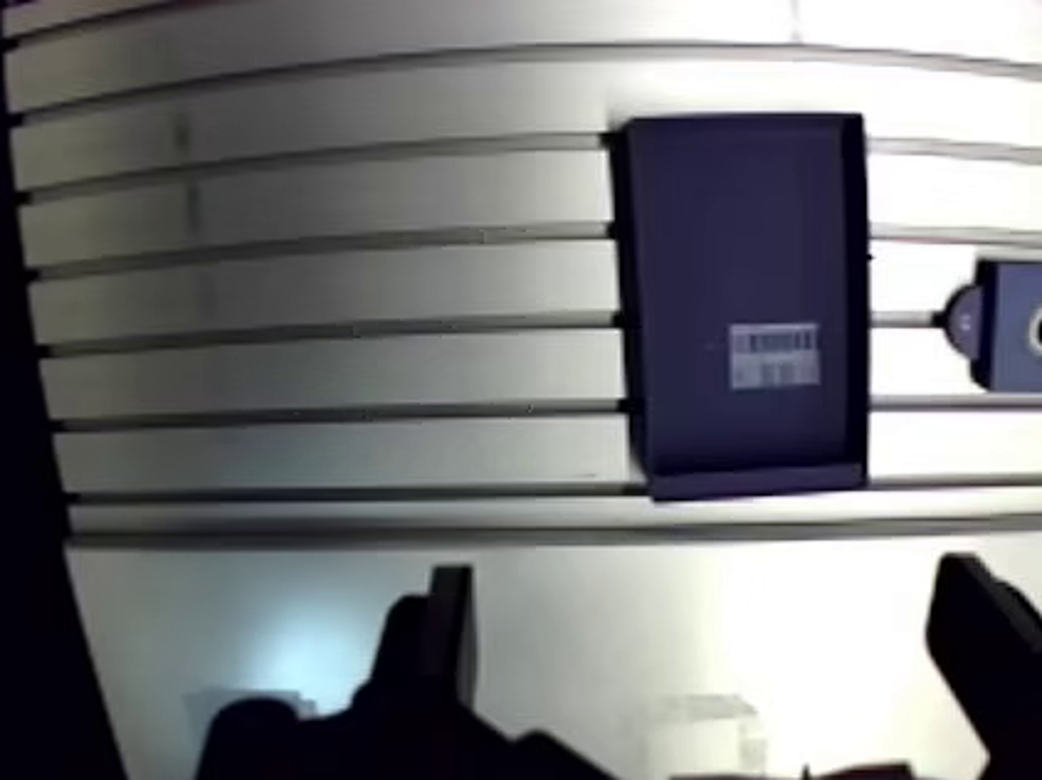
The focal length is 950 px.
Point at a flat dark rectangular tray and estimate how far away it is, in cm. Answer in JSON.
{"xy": [744, 299], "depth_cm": 50.6}
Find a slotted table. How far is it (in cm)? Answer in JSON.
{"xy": [341, 270], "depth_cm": 51.7}
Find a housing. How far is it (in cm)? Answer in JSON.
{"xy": [1038, 329], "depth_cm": 49.3}
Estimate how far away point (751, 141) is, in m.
0.48
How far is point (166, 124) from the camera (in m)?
0.49
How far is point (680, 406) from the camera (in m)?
0.53
